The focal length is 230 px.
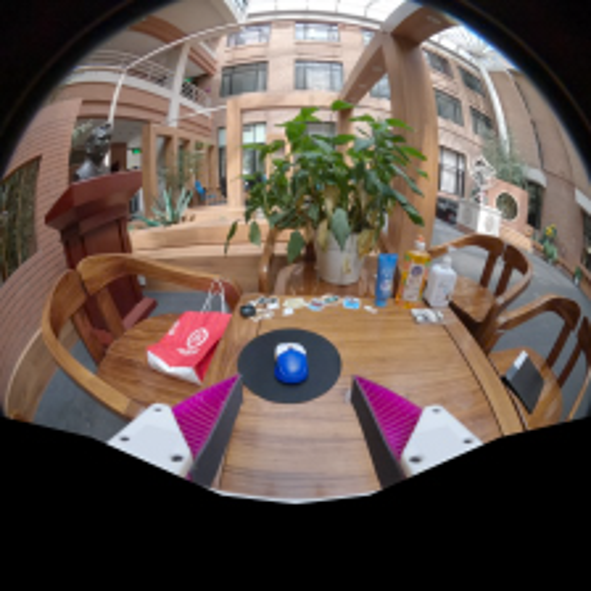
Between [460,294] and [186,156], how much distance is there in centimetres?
640.7

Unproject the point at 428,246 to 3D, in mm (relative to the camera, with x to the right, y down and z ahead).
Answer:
(1085, -393, 1634)

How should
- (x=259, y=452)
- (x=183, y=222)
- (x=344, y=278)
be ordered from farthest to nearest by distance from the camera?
(x=183, y=222)
(x=344, y=278)
(x=259, y=452)

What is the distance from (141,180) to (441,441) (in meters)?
1.810

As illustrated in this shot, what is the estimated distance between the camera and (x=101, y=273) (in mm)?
662

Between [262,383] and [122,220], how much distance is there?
1.514m

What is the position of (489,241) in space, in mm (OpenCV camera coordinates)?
(1334, -368, 1122)

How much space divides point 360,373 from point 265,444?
23.6cm

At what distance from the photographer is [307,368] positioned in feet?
1.480

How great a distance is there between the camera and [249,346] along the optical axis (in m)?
0.503

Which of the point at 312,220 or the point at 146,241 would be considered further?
the point at 146,241

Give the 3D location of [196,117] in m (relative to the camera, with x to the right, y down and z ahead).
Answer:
(-2.986, -5.333, 4.837)

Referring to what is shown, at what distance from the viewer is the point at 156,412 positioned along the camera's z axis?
8.9cm

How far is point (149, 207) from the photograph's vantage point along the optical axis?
4179 mm

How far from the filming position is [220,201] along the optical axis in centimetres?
639.2

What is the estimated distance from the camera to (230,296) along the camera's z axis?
33.37 inches

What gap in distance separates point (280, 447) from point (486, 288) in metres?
1.610

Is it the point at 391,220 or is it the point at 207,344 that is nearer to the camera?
the point at 207,344

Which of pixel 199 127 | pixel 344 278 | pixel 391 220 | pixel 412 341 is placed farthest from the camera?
pixel 199 127

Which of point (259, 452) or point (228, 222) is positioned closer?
point (259, 452)

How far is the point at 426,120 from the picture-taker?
1097 mm

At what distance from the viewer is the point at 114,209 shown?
1.045 m

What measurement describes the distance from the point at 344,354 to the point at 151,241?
241.6 cm
